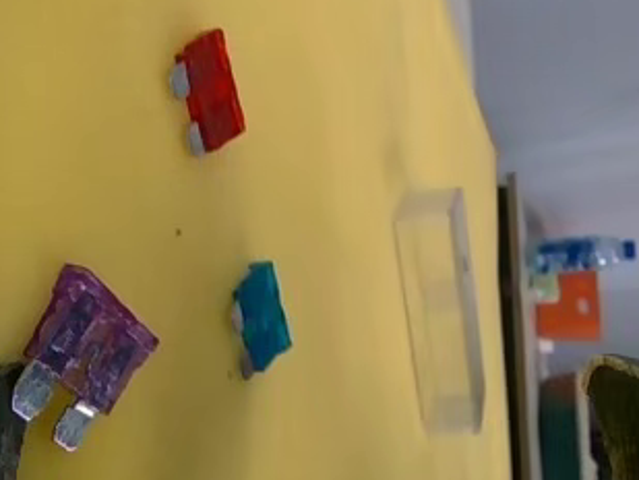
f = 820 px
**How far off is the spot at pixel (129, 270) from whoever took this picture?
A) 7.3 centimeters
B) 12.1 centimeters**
B

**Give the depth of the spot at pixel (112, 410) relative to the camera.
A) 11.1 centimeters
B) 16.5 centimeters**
A

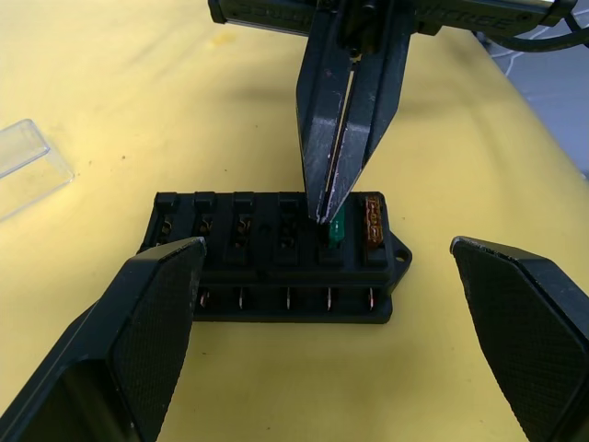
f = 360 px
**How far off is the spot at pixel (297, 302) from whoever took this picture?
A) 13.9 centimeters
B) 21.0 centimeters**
A

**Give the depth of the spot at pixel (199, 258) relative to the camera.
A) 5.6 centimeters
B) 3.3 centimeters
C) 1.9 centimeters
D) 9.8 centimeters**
D

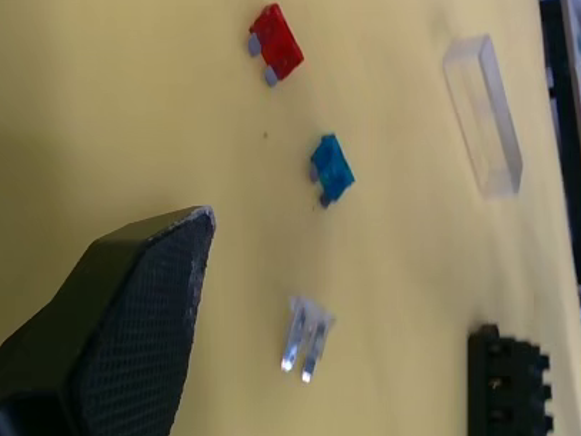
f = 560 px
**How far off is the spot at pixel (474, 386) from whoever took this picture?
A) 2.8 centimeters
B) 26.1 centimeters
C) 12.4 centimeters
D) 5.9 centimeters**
B

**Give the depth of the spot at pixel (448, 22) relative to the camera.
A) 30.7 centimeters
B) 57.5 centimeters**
A

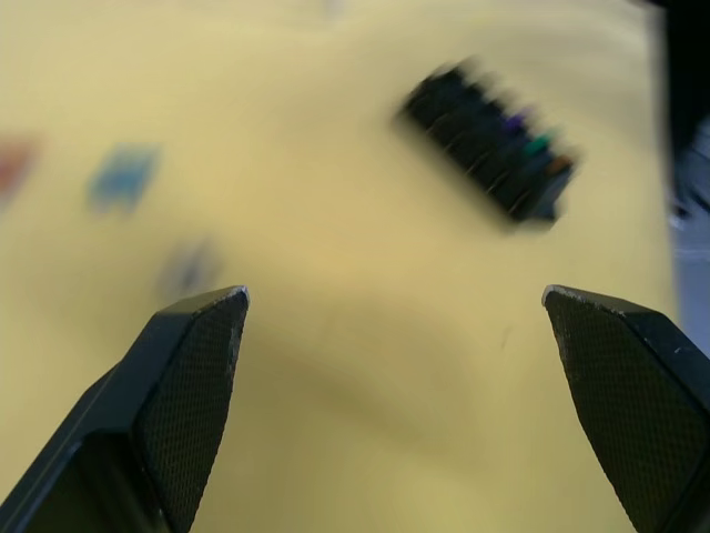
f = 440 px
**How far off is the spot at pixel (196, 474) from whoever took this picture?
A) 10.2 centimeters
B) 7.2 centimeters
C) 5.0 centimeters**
B

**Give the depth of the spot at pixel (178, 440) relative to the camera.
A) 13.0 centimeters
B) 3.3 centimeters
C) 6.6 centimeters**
C

